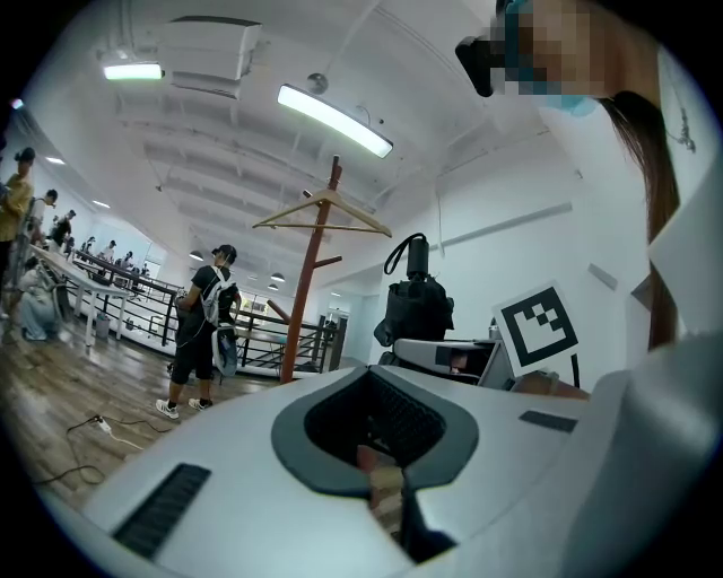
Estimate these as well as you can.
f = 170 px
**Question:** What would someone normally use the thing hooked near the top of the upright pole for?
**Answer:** It's a hanger, used for hanging up clothes.

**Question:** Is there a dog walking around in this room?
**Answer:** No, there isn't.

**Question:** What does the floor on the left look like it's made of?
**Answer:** Wood planks

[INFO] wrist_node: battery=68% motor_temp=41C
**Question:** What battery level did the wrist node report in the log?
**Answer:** The wrist node reported a battery level of 68%.

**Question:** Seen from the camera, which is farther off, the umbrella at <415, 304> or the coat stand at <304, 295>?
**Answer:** coat stand

